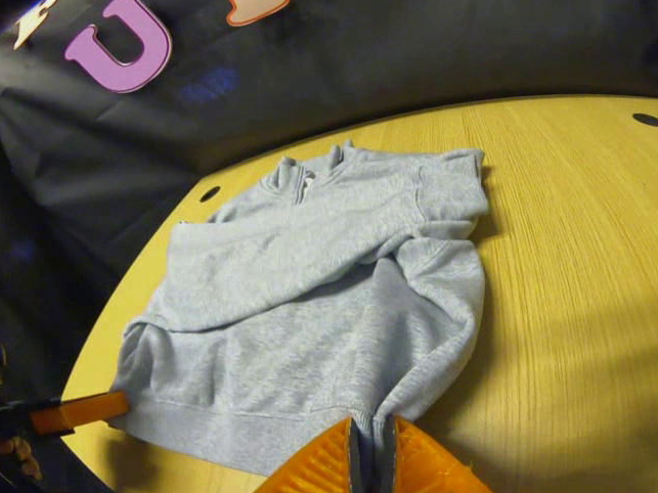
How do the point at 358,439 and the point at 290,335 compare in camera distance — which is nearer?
the point at 358,439

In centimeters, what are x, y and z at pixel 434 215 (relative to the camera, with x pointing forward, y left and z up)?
(27.4, -9.0, 3.2)

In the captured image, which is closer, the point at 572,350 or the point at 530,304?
the point at 572,350

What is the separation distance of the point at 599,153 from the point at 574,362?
31.1 centimetres

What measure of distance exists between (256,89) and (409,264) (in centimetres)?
49.1

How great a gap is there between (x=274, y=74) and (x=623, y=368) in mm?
646

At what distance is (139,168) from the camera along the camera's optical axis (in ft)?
2.240

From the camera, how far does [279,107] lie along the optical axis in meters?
0.568

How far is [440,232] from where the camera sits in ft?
0.853

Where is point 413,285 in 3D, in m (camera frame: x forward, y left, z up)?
(0.236, -0.063, -0.033)

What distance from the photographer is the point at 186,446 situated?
0.703 ft

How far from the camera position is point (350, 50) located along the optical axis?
458mm

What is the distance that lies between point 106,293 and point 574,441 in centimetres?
115.8

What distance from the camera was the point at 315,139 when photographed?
645 mm

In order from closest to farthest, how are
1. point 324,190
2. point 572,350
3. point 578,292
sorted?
point 572,350 < point 578,292 < point 324,190

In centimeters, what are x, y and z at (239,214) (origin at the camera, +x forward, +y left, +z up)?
(49.0, 13.6, 5.8)

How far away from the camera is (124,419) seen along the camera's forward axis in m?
0.253

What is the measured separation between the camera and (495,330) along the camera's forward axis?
0.203 metres

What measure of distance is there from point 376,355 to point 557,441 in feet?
0.427

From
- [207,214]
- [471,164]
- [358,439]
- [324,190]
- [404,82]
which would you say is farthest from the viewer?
[207,214]

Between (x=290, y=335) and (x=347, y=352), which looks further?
(x=290, y=335)

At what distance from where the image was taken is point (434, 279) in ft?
0.763

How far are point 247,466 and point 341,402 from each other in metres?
0.112
